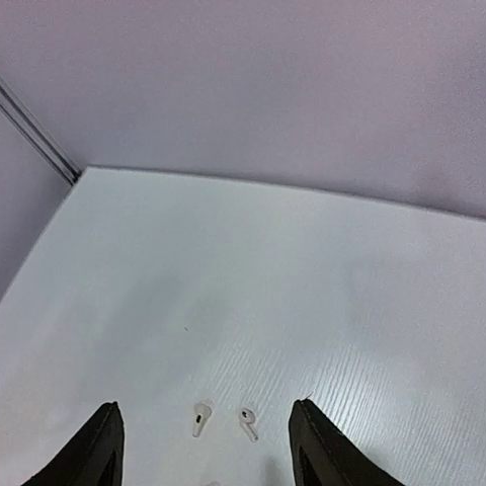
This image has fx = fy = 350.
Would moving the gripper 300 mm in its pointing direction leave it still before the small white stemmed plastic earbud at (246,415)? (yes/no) No.
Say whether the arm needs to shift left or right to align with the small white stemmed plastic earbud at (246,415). Right.
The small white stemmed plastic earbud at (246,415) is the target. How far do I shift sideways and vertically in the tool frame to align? Right by 40 mm, down by 176 mm.
